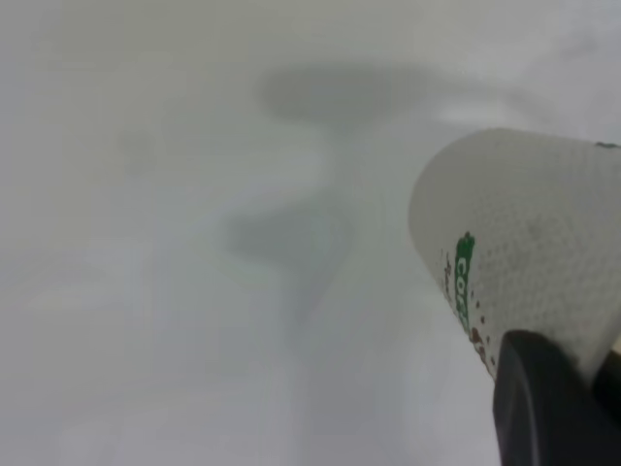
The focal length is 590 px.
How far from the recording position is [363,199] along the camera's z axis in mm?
346

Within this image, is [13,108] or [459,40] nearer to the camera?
[459,40]

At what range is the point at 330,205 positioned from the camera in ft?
1.145

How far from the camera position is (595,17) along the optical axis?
1.040 ft

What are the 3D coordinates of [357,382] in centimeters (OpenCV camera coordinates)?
(2.5, 8.7, 36.1)

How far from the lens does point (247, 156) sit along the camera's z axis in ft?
1.152

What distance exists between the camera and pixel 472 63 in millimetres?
328

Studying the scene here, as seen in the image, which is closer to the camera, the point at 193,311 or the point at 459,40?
the point at 459,40

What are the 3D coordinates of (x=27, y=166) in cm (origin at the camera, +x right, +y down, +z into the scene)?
(-17.7, -4.5, 36.8)

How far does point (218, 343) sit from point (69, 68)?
0.188m

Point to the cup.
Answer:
(523, 234)

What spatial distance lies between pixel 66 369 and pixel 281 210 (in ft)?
0.564

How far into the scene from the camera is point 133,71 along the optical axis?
35.3 centimetres

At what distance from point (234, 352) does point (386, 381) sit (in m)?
0.095

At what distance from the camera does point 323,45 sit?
33.6 centimetres

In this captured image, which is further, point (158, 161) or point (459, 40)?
point (158, 161)

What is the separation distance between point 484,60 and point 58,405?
13.07 inches

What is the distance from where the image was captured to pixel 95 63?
0.355m
